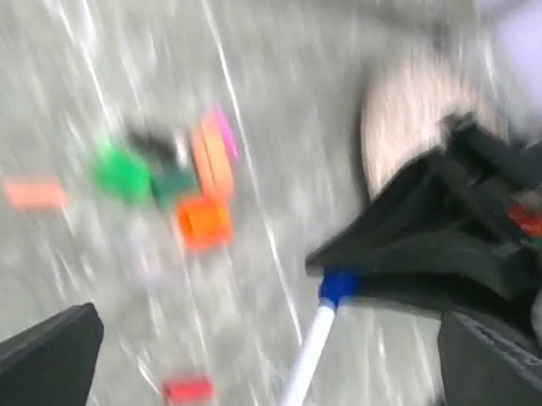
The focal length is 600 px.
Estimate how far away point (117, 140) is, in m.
0.387
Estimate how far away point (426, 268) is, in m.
0.238
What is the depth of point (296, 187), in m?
0.472
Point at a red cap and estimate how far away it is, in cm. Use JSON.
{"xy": [189, 391], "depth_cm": 37.2}
